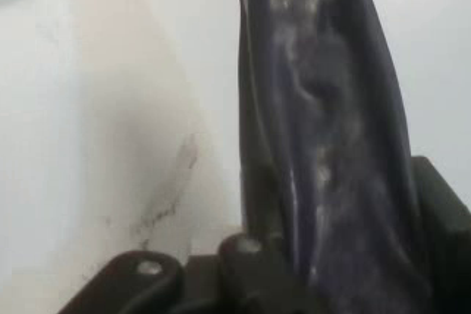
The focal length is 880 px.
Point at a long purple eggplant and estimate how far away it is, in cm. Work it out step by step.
Position in the image: (327, 184)
Edge pixels: (239, 77), (388, 54)
Size in pixels = √((388 - 239)² + (77 - 54)²) = 151 px
Actual size ≈ 3.0 cm
Distance = focal length · actual size / size in pixels = 880 · 3.0 / 151 = 17.5 cm
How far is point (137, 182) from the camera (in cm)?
28.4
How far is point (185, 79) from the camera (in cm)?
32.2
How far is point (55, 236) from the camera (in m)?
0.264
